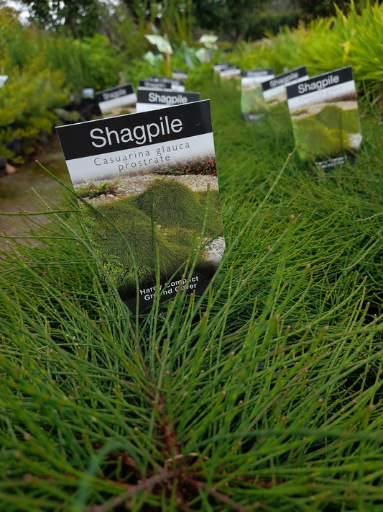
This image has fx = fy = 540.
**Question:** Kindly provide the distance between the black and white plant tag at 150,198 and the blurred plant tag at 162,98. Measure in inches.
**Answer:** about 12.9 inches

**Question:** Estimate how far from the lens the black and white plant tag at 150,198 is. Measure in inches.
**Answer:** about 12.3 inches

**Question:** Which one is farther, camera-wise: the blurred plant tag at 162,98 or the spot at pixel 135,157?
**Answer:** the blurred plant tag at 162,98

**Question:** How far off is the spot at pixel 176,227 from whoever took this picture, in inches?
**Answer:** about 12.5 inches

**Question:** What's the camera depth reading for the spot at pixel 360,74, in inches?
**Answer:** about 23.2 inches

